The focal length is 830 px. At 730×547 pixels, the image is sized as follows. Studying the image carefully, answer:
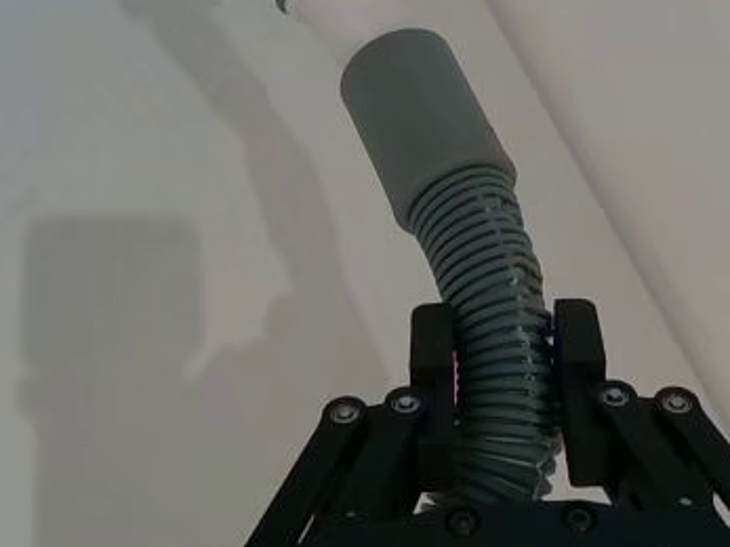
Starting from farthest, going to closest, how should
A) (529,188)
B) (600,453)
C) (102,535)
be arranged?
(529,188), (102,535), (600,453)

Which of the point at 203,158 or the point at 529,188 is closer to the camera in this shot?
the point at 203,158

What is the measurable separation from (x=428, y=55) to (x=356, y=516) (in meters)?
0.100

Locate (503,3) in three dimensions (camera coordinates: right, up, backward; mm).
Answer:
(78, 153, -456)

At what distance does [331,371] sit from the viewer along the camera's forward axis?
0.287m

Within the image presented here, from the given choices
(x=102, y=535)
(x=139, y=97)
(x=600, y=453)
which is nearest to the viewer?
(x=600, y=453)

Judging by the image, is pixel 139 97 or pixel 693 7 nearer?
pixel 139 97

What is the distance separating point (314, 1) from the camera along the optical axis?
190 mm

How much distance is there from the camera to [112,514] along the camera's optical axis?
238 millimetres

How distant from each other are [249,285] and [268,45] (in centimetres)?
10.8

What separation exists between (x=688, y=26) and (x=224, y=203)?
0.244 meters

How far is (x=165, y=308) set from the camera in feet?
0.895

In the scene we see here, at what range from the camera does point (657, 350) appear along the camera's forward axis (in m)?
0.377

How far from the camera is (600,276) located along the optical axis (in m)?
0.377

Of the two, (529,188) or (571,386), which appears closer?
(571,386)

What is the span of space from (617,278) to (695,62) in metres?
0.114

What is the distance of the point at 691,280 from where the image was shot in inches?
15.93

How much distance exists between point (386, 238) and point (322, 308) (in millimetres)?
43

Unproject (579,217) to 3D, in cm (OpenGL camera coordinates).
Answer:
(10.2, 2.7, -38.5)

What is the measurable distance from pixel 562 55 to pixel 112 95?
0.828ft

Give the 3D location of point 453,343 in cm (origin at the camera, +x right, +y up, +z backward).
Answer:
(1.8, -1.4, -16.2)

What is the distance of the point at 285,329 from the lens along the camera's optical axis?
0.286 metres

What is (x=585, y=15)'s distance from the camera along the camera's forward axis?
43.3 centimetres
